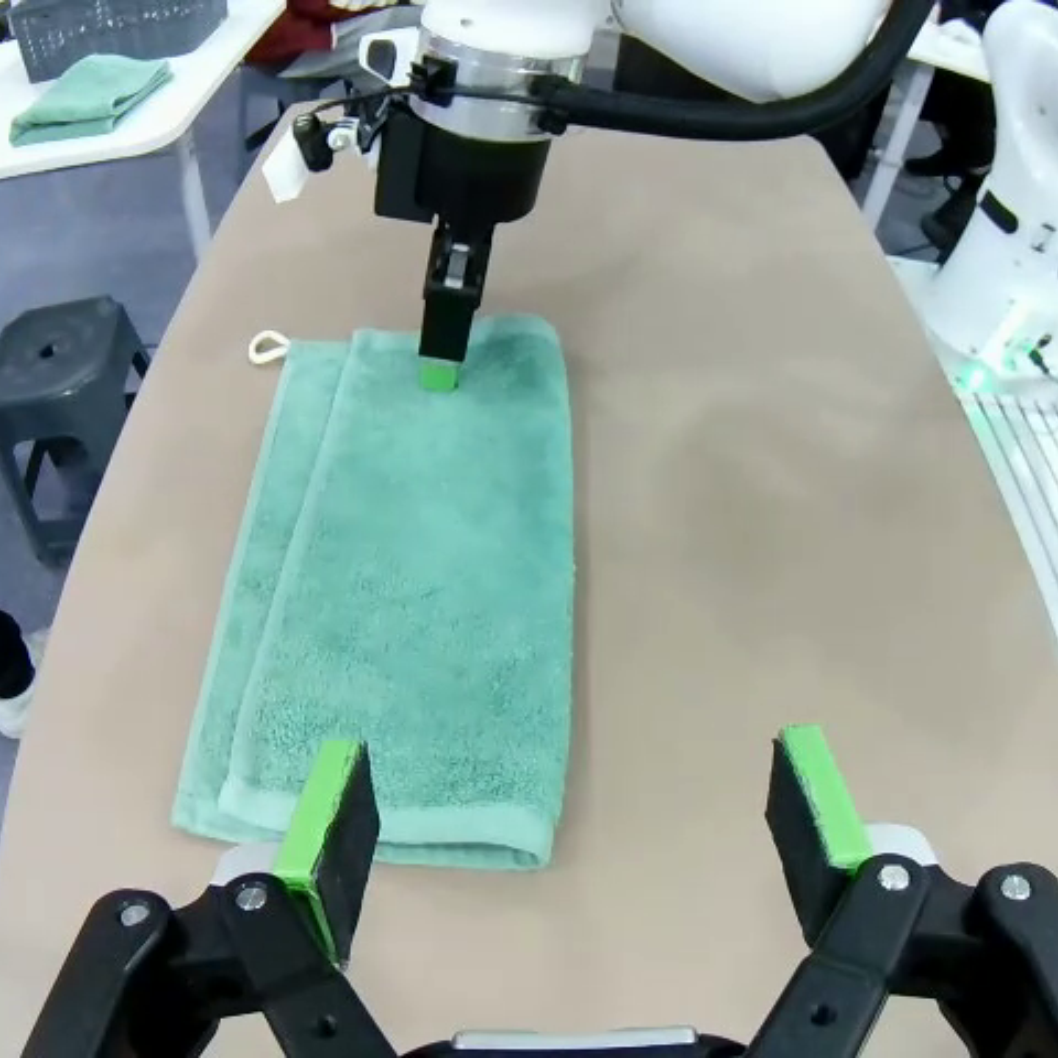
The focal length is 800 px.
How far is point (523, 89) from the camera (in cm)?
34.4
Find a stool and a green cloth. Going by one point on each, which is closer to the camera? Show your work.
Stool: pixel (51, 391), depth ≈ 110.9 cm
Green cloth: pixel (393, 618), depth ≈ 41.1 cm
Depths: 41.1 < 110.9
Closer to the camera: green cloth
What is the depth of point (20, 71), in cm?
89.4
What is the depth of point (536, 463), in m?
0.481
